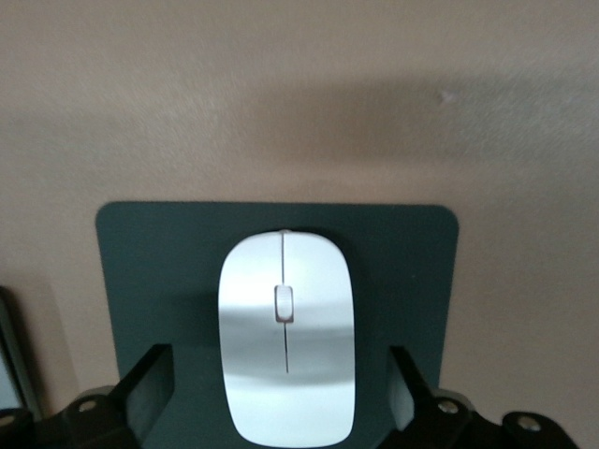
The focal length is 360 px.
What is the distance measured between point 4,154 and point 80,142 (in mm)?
36

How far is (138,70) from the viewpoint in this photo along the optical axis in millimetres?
148

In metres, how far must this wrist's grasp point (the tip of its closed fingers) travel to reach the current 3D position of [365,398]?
0.06

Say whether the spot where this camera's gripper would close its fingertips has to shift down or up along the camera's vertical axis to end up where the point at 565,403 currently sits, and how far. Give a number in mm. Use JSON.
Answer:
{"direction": "down", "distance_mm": 27}

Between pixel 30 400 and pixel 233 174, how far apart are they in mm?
158

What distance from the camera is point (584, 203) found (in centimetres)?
15.6

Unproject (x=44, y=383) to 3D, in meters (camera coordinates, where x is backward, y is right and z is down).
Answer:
(-0.191, -0.137, 0.082)

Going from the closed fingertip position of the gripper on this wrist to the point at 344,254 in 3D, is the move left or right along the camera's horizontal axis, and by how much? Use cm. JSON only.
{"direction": "right", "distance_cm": 3.0}

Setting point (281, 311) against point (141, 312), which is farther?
point (141, 312)

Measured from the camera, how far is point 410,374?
12.6 centimetres

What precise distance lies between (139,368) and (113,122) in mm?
101

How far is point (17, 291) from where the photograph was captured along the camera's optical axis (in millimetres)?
177

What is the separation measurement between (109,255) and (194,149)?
6.6 centimetres

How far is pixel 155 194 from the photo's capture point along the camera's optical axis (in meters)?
0.16

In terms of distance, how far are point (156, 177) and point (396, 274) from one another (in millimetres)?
117

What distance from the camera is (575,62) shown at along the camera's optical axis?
5.58 inches

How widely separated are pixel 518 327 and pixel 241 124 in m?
0.16

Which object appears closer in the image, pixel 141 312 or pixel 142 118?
pixel 142 118

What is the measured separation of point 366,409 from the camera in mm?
189

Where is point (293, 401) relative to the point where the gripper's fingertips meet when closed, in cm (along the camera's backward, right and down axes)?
(0.0, 0.6, 1.7)

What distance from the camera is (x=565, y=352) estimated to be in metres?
0.18

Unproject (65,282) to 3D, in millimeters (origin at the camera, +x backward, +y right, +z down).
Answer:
(-175, -115, 26)

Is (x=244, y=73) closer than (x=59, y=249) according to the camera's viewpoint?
Yes

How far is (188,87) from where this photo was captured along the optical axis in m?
0.15

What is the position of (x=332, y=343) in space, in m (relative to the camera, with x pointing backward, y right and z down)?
(-0.155, 0.013, 0.049)
